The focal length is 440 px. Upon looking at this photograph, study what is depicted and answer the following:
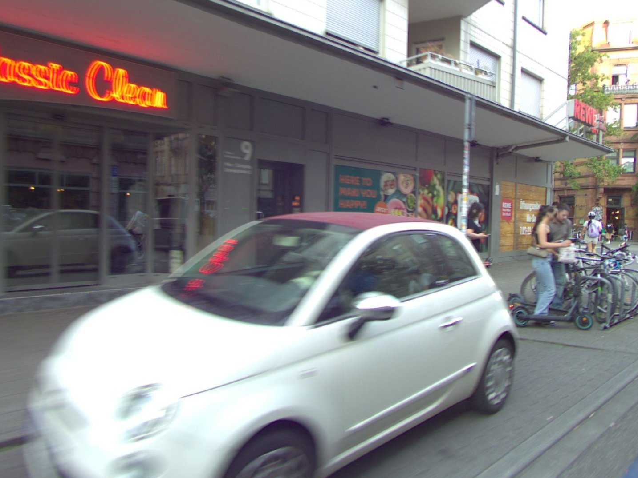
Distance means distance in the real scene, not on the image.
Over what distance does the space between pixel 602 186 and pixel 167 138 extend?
40.0 m

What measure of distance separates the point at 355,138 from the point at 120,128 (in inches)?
183

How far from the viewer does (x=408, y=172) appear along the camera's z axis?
1050 cm

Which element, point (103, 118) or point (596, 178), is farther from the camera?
point (596, 178)

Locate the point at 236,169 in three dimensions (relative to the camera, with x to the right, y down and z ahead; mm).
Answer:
(-1407, -1141, 7461)

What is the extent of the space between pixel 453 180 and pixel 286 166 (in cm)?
517

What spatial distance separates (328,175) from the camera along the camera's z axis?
8848 mm

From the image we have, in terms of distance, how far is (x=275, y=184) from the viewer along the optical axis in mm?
9515

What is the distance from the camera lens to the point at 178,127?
22.6 ft

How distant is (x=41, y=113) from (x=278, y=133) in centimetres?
372

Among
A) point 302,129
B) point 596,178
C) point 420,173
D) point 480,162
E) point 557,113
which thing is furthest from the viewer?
point 596,178

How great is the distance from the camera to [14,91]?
5236 mm

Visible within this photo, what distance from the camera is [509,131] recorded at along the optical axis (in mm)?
11615

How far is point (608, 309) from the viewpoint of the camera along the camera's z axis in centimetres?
670

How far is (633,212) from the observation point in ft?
124

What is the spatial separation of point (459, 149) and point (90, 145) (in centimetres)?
940

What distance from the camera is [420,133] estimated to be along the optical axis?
10.7 m

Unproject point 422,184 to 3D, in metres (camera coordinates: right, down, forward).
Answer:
(2.55, -1.31, 10.92)

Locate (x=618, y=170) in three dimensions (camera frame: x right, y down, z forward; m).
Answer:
(22.28, -4.93, 33.39)

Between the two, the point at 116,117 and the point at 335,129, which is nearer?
the point at 116,117

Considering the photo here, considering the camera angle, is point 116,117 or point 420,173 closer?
point 116,117

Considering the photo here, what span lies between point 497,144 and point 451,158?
2.46 meters

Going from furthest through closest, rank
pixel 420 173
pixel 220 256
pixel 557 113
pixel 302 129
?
pixel 557 113, pixel 420 173, pixel 302 129, pixel 220 256
